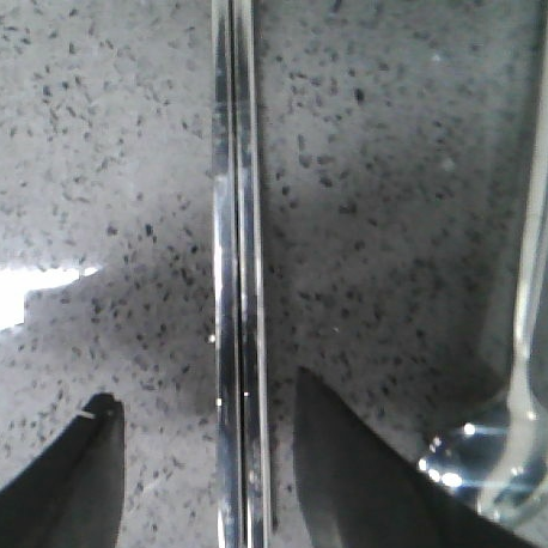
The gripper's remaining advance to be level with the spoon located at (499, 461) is 2.9 centimeters.
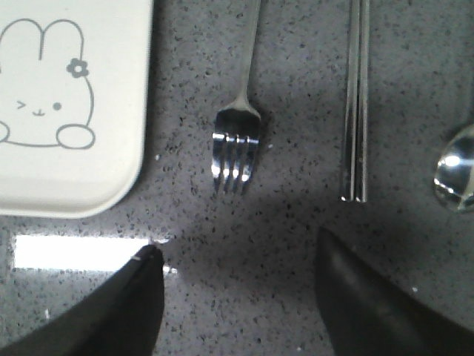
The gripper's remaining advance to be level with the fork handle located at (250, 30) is 12.2 centimeters.
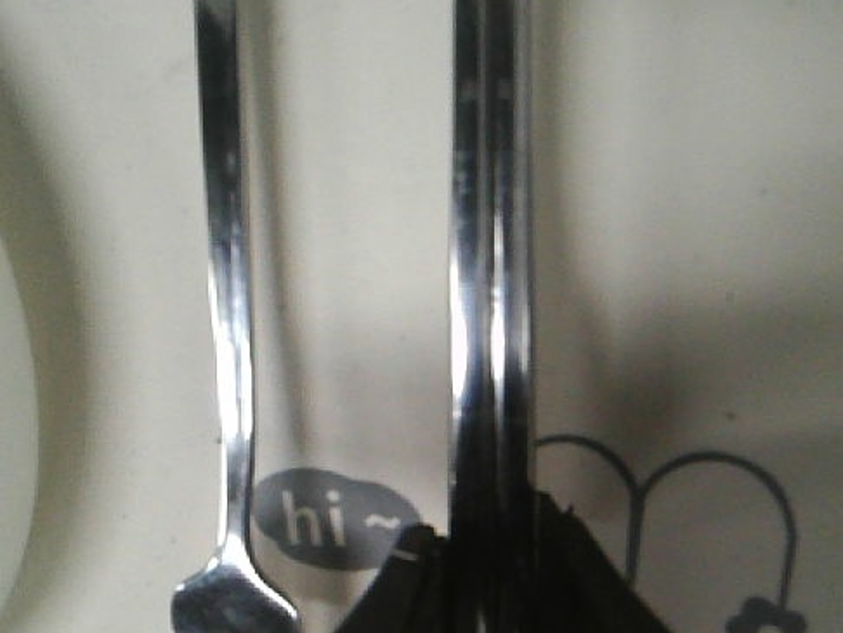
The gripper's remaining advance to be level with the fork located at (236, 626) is 1.8 centimeters.
